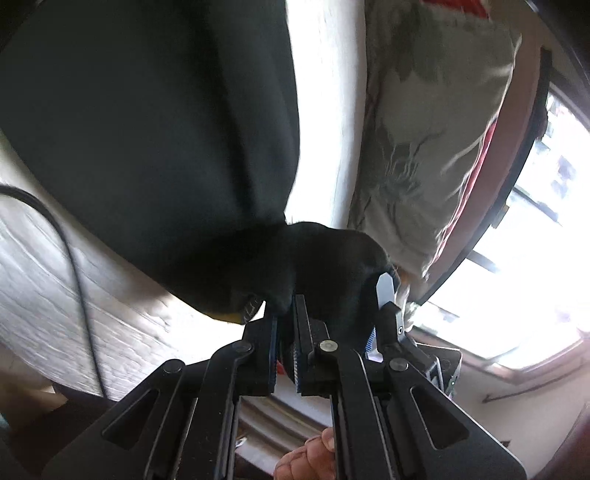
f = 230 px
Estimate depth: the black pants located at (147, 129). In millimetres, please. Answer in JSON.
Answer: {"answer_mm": 81}
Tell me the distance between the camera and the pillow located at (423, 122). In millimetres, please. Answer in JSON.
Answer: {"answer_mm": 308}
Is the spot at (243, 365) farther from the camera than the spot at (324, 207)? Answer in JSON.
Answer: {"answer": false}
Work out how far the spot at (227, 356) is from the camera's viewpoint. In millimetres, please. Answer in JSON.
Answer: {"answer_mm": 69}
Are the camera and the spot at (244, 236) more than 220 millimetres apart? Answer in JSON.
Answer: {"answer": false}
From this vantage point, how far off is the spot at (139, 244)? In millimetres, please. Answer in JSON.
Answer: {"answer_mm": 104}
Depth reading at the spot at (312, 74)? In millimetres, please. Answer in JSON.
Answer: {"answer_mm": 162}
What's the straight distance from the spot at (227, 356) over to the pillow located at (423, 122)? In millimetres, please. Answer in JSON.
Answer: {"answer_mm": 440}
